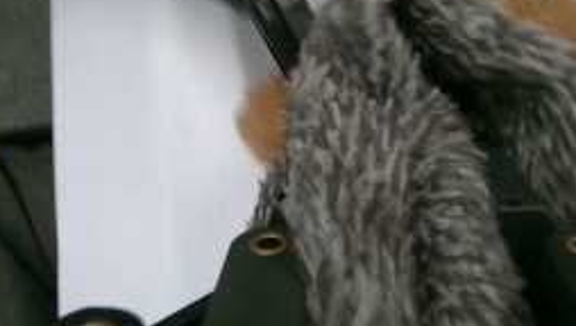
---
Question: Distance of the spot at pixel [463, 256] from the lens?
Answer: roughly 7 cm

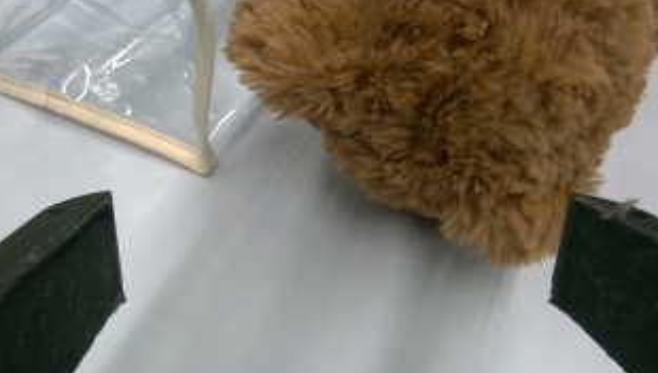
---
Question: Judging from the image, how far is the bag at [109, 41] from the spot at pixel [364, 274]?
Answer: roughly 22 cm

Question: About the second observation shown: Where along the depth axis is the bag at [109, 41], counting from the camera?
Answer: roughly 29 cm

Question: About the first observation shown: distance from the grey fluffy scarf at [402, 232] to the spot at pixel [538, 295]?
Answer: roughly 2 cm

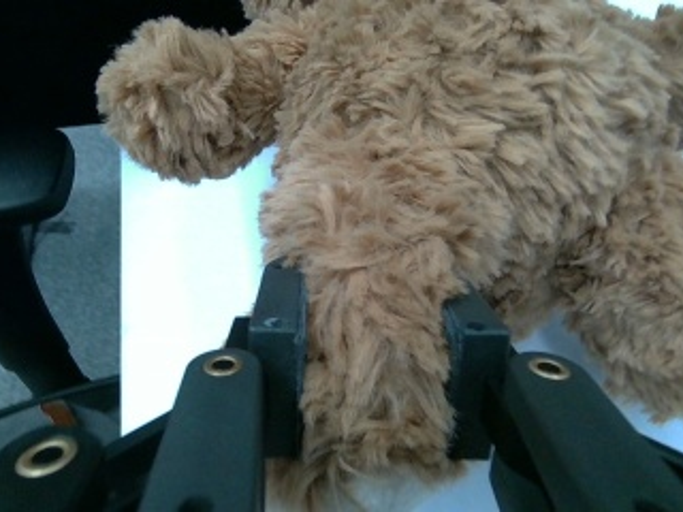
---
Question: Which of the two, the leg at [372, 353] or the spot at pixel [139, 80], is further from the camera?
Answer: the spot at pixel [139, 80]

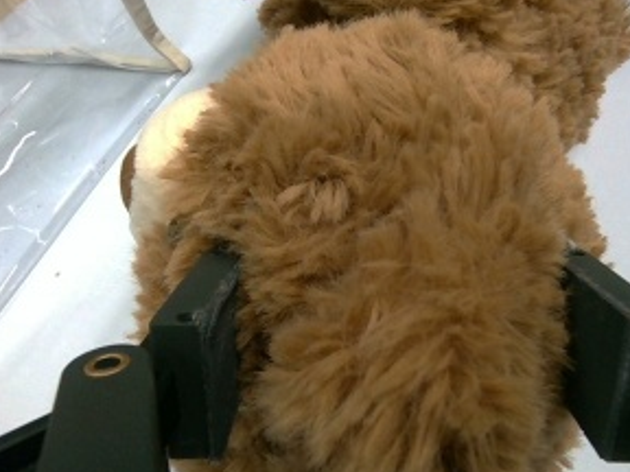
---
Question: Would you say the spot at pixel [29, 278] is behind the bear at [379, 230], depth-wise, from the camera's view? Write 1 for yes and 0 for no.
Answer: 1

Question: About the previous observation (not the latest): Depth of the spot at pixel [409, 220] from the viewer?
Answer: roughly 9 cm

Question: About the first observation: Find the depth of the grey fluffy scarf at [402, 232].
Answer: roughly 7 cm

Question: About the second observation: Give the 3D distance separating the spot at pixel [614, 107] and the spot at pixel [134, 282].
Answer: roughly 19 cm

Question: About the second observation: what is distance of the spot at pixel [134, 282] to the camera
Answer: roughly 20 cm

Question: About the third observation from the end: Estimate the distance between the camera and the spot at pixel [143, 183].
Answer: roughly 23 cm

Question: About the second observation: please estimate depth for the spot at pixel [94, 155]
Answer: roughly 24 cm

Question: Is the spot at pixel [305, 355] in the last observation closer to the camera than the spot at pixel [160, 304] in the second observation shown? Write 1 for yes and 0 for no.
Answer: 1

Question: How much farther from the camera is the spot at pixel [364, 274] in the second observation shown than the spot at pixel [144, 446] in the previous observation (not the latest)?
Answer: 14 cm

